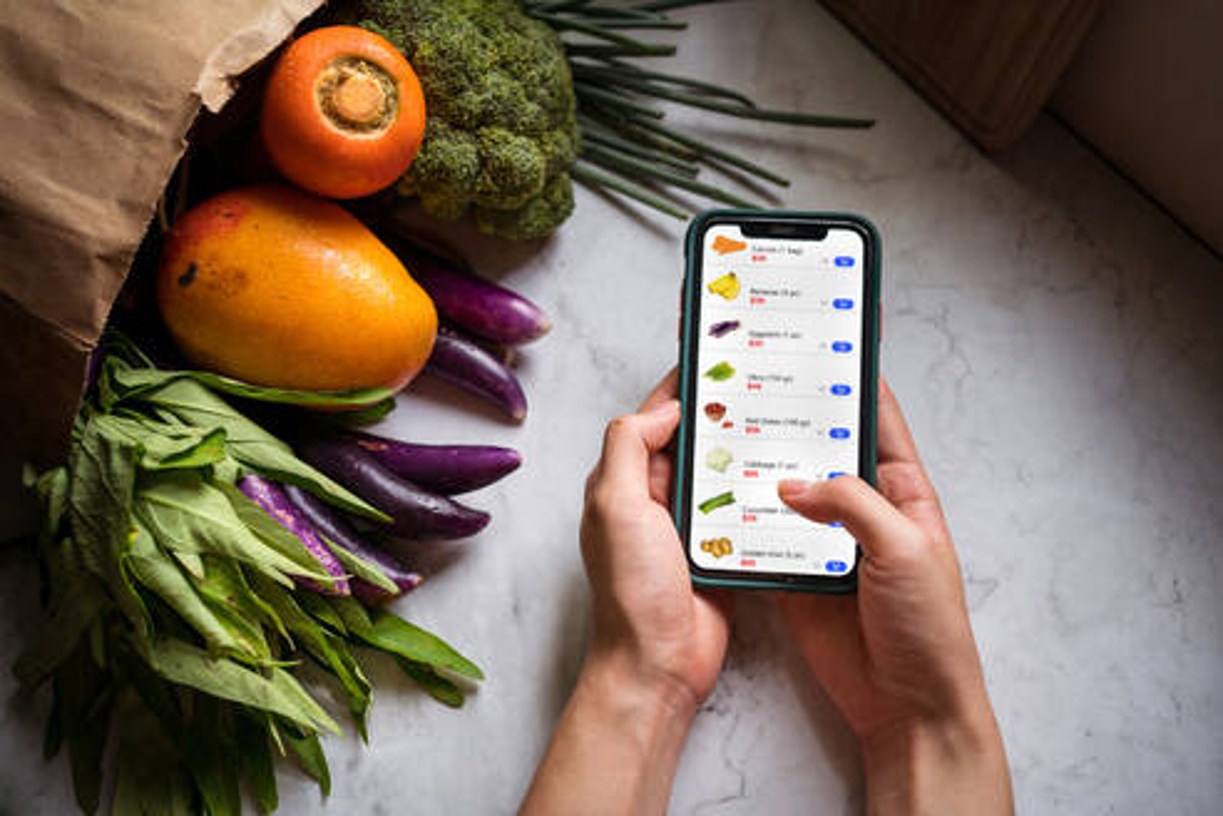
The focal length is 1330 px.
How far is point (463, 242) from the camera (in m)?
0.62
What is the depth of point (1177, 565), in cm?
59.5
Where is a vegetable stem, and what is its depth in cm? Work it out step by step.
Pixel: (734, 108)
Endpoints: (600, 78), (871, 125)
Span in pixels = √((871 - 600)² + (125 - 78)²) = 275 px
Physical span ≈ 12.7 cm
Distance from the camera = focal length · physical span / span in pixels = 1330 · 12.7 / 275 = 61.4 cm
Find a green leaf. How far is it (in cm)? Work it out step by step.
Pixel: (249, 391)
Endpoints: (115, 376), (391, 396)
Span in pixels = √((391 - 115)² + (396 - 376)²) = 277 px
Physical span ≈ 10.5 cm
Distance from the camera = focal length · physical span / span in pixels = 1330 · 10.5 / 277 = 50.4 cm
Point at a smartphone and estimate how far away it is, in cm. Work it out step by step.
Pixel: (771, 394)
Endpoints: (756, 588), (786, 215)
Span in pixels = √((786 - 756)² + (588 - 215)²) = 374 px
Physical span ≈ 15.5 cm
Distance from the camera = focal length · physical span / span in pixels = 1330 · 15.5 / 374 = 55.1 cm
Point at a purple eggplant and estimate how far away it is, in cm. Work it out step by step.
Pixel: (391, 491)
Endpoints: (299, 444), (473, 533)
Span in pixels = √((473 - 299)² + (533 - 444)²) = 195 px
Physical span ≈ 8.1 cm
Distance from the camera = focal length · physical span / span in pixels = 1330 · 8.1 / 195 = 55.2 cm
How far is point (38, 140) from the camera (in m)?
0.45
